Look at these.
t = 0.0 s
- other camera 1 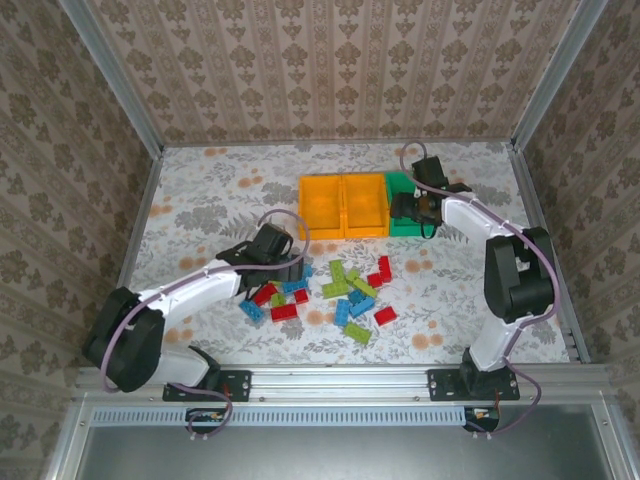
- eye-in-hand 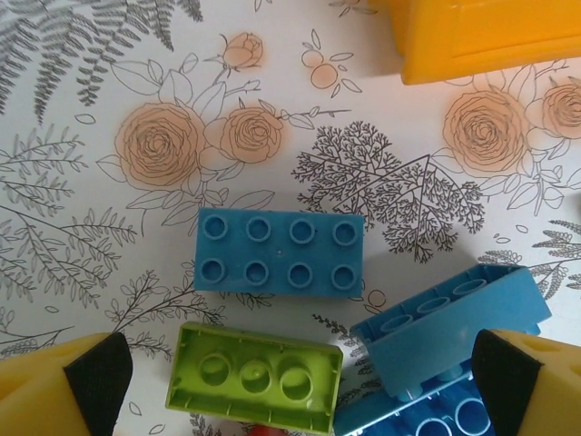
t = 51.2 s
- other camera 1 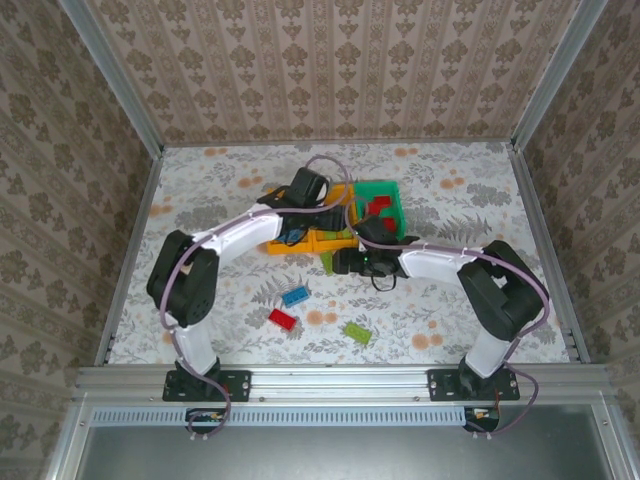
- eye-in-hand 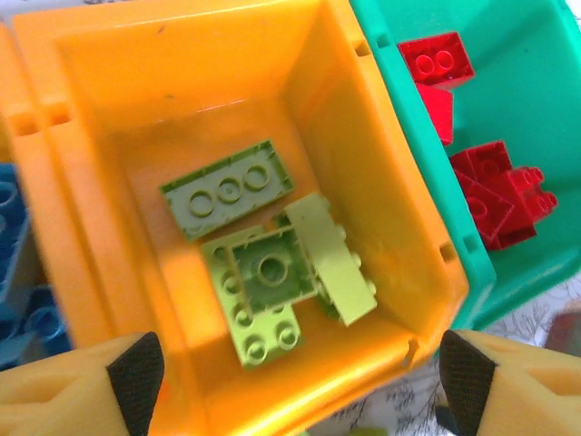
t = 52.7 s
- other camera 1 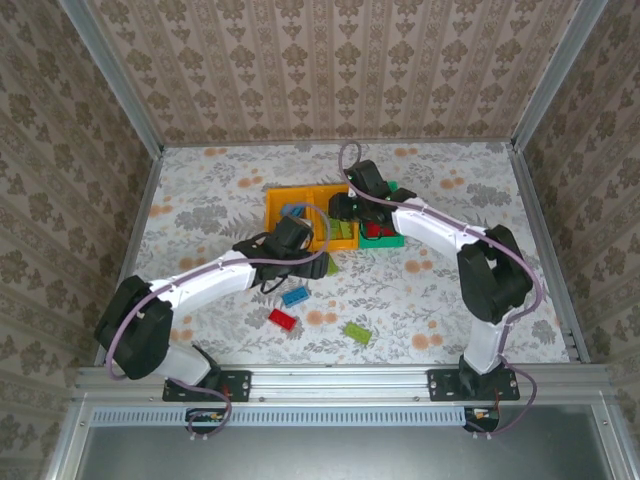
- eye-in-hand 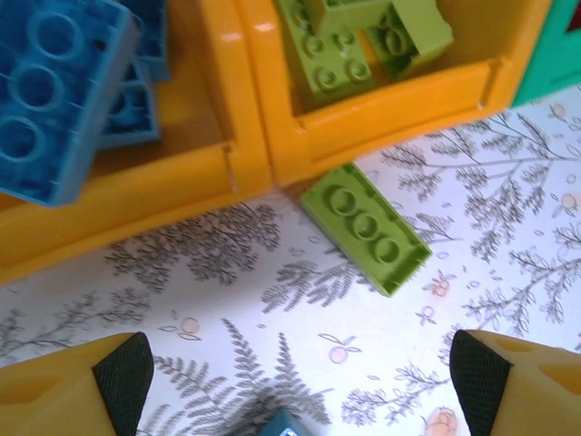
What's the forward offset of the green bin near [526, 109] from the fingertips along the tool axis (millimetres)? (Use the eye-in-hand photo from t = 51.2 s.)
145
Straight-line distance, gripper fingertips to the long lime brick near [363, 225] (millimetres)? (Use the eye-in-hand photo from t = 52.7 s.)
91
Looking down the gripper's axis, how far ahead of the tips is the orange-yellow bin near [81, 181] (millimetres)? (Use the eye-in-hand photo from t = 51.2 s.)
31
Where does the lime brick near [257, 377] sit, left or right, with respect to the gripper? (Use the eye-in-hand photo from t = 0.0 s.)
left
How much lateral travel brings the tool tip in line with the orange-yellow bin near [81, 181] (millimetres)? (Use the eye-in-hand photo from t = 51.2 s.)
left: 66
